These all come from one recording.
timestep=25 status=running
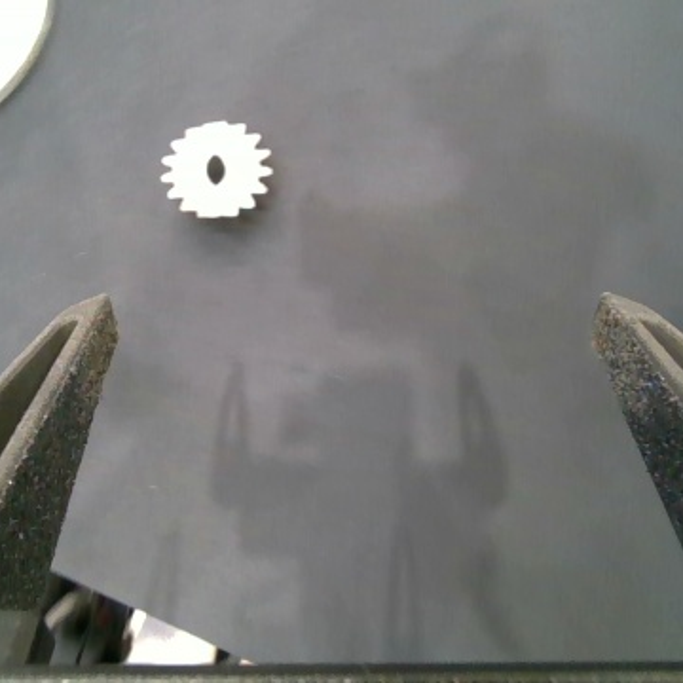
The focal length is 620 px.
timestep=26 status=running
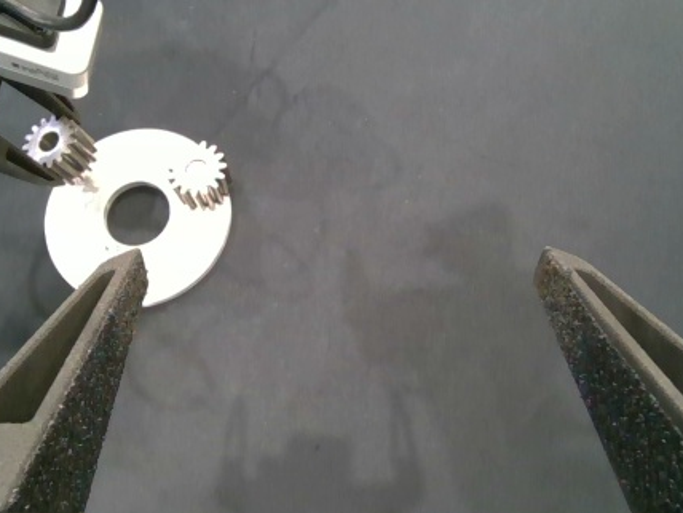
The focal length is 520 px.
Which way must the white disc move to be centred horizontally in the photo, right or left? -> right
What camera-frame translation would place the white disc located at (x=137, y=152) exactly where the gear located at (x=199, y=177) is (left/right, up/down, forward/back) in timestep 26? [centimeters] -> right by 5.1cm / down by 2.5cm / back by 2.6cm
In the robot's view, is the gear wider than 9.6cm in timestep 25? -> no
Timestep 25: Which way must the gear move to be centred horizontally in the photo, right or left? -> right
